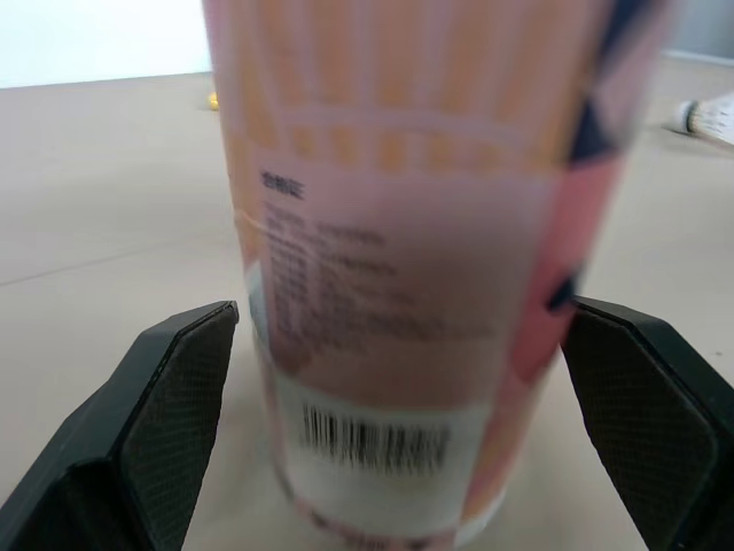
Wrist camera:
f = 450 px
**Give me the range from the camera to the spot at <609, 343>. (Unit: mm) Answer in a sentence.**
It's roughly 75 millimetres from the lens.

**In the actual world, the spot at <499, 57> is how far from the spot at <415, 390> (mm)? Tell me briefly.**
Roughly 45 millimetres in a straight line.

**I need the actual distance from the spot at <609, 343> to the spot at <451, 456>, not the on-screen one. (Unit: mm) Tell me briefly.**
Close to 33 millimetres.

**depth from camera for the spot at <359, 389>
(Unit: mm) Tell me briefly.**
Maybe 65 millimetres.

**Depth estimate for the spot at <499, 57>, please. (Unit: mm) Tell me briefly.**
About 53 millimetres.

